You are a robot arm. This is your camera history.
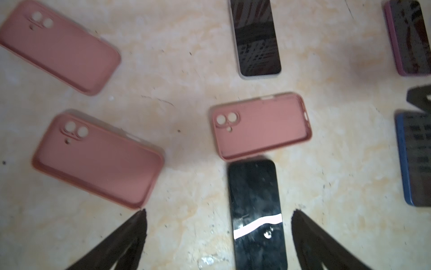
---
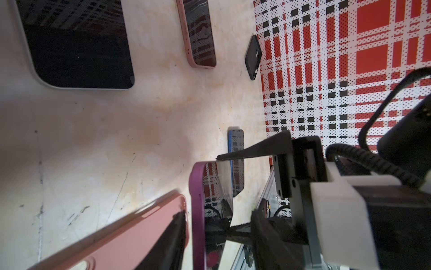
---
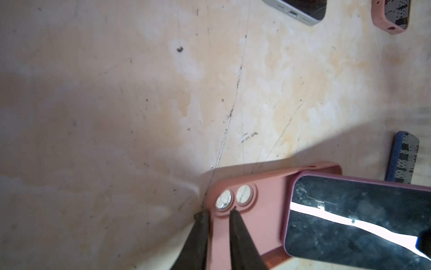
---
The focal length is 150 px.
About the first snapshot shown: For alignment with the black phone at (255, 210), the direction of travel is right.
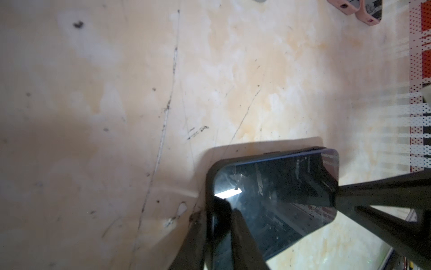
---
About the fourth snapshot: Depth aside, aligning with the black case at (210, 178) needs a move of 0.4cm left and 2.3cm up.
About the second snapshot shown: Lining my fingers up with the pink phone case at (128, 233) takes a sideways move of 9.2cm left.
